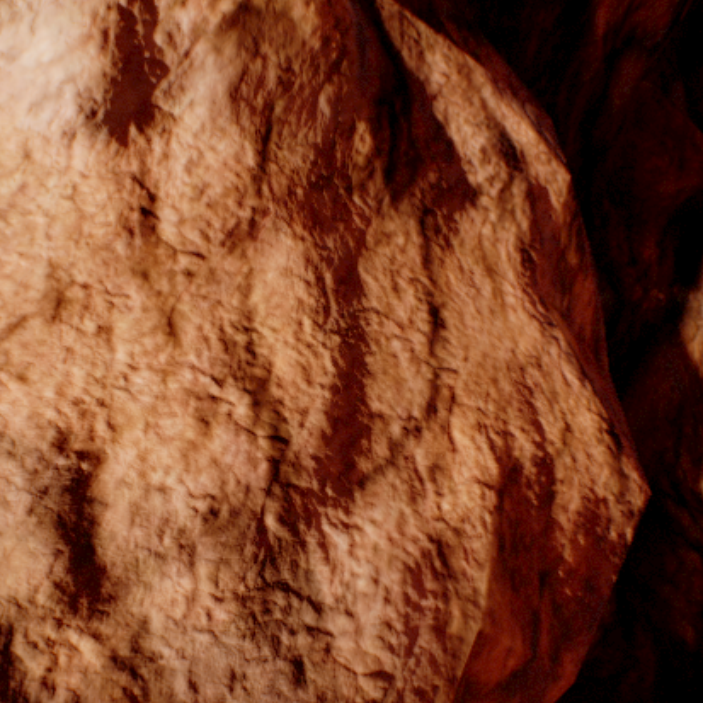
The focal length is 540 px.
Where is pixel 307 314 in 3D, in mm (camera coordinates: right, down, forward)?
(-198, -145, 2319)

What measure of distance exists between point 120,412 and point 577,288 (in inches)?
120

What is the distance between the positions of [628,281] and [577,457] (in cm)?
313

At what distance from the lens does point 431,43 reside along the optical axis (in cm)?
361

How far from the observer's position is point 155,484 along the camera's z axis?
1.63 m

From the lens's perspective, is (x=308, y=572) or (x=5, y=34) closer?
(x=308, y=572)

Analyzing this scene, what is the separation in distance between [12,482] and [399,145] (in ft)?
8.08

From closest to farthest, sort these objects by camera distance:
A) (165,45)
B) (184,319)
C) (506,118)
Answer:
1. (184,319)
2. (165,45)
3. (506,118)

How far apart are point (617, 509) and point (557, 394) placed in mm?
645

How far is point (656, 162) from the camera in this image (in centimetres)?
575

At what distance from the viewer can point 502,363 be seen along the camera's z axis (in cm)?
284

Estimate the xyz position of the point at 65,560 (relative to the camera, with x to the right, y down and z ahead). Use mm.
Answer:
(-846, 620, 1459)

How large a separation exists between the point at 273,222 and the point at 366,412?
0.91 metres

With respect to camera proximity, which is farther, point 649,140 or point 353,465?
point 649,140

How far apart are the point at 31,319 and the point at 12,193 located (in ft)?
1.84

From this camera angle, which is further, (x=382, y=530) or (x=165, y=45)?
(x=165, y=45)

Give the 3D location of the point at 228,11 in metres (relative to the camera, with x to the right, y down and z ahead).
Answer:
(-0.54, -1.44, 2.48)

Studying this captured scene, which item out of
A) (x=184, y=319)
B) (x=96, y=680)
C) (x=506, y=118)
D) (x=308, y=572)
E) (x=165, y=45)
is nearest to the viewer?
(x=96, y=680)

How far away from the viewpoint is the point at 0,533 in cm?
142

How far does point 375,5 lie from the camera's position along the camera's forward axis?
3.37 metres

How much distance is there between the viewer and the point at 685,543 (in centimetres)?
471

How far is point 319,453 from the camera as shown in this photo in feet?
6.51

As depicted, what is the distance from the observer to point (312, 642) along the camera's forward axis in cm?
166
